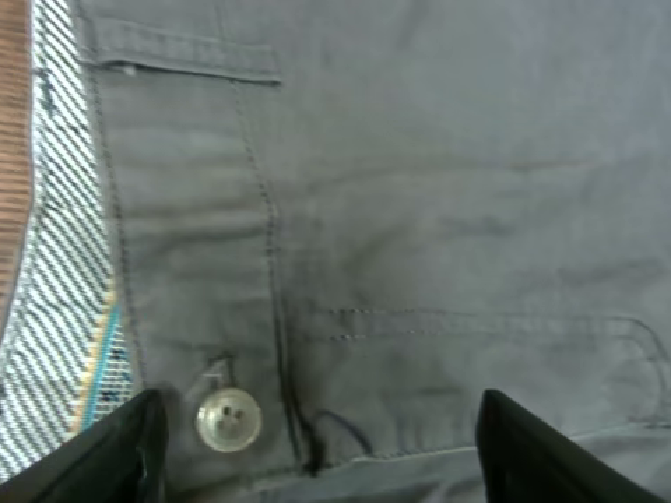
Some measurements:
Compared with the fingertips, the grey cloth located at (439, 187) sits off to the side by 40 millimetres right.
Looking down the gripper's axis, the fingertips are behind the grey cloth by 83 millimetres.
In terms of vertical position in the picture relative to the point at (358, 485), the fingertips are further up.
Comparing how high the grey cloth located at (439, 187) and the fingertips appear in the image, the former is higher.
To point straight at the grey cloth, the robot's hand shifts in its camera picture up.
